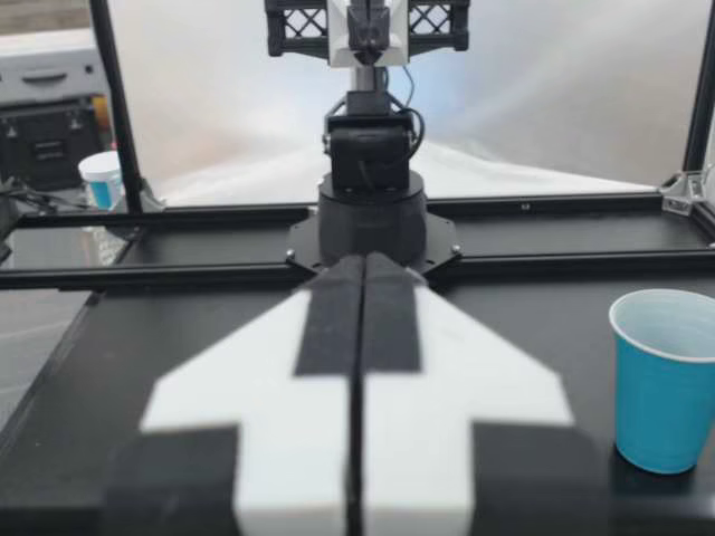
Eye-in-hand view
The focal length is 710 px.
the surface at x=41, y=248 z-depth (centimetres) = 91.4
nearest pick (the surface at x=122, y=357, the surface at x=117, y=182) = surface at x=122, y=357
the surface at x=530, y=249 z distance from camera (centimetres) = 87.8
